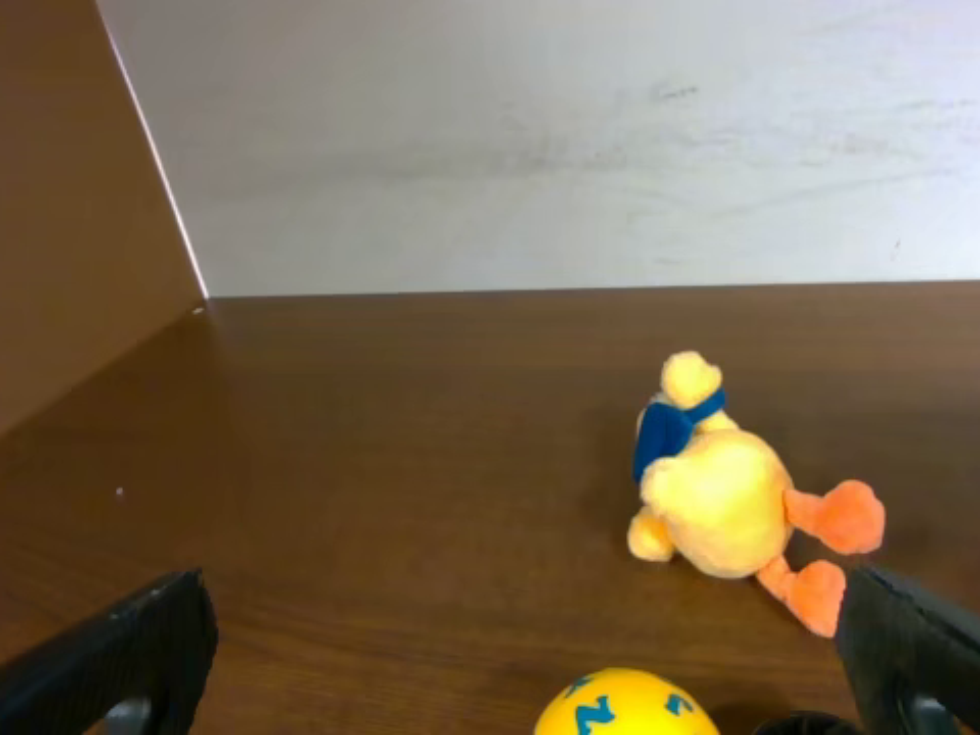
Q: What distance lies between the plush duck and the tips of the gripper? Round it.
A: approximately 21 cm
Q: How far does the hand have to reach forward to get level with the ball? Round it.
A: approximately 6 cm
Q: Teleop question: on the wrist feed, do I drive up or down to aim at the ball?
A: down
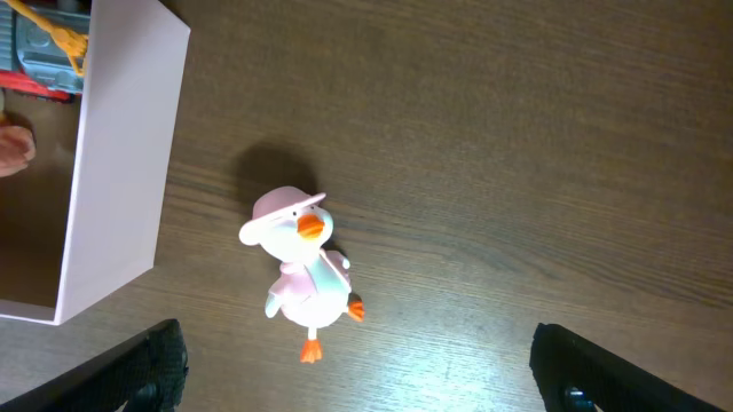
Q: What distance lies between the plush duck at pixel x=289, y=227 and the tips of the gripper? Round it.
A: approximately 16 cm
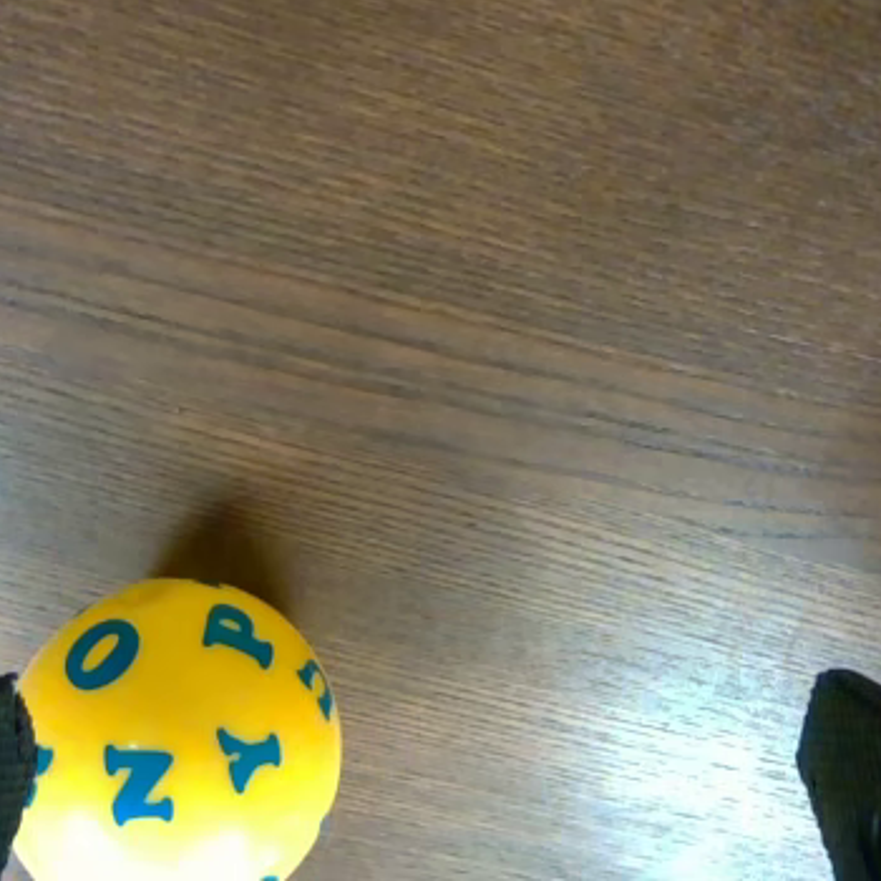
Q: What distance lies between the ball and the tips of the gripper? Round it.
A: approximately 6 cm
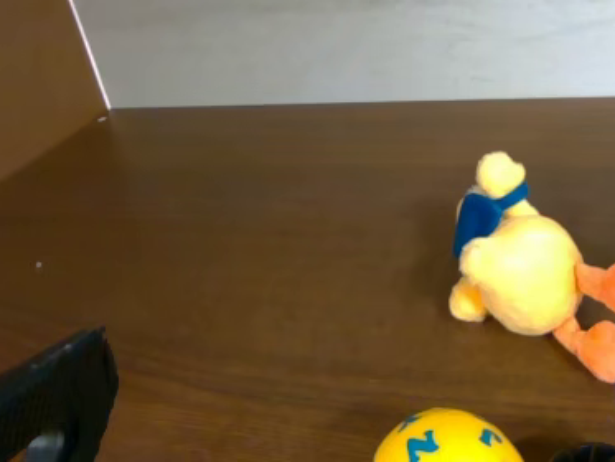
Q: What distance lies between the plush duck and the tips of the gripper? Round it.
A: approximately 21 cm
